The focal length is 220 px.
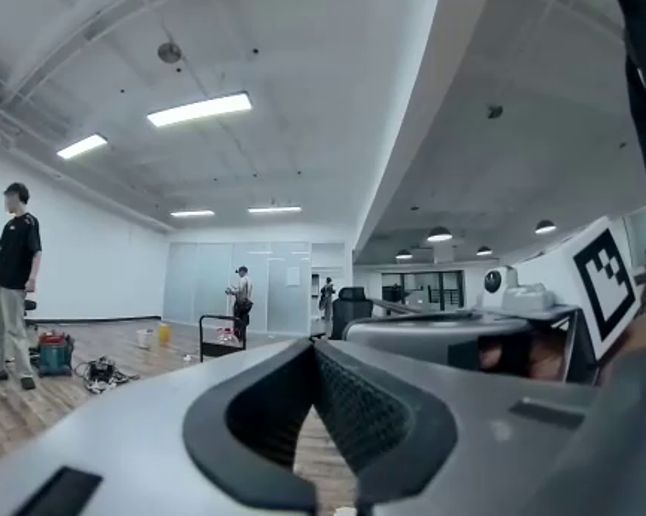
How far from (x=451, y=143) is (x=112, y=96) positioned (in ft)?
16.49

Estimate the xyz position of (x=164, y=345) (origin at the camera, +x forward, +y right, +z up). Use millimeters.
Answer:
(3027, -2461, -1459)

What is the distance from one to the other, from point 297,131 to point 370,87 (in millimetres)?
1191

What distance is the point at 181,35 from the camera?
50.27 inches

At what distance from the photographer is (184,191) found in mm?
4148

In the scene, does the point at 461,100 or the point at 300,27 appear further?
the point at 461,100

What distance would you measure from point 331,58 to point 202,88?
1.53 metres

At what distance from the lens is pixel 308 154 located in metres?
3.41

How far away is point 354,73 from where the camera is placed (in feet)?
6.71

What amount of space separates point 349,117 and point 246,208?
3.35 meters

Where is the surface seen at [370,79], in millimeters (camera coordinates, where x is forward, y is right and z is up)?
(2135, 600, 2056)

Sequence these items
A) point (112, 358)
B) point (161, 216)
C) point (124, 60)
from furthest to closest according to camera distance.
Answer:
1. point (161, 216)
2. point (112, 358)
3. point (124, 60)

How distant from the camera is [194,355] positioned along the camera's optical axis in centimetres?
283.6

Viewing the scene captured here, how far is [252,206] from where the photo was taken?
197.09 inches

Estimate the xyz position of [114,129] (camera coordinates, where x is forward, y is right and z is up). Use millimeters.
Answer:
(2154, -3032, 1807)

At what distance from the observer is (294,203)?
5017mm

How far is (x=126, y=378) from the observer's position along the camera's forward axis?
1.68 meters

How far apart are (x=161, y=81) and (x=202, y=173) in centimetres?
202.3

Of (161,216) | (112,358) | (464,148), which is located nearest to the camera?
(112,358)

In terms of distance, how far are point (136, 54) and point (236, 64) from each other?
1102 millimetres

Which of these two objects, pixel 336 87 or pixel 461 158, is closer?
pixel 336 87

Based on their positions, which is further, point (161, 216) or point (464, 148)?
point (161, 216)

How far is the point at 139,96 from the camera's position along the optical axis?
1.80 meters
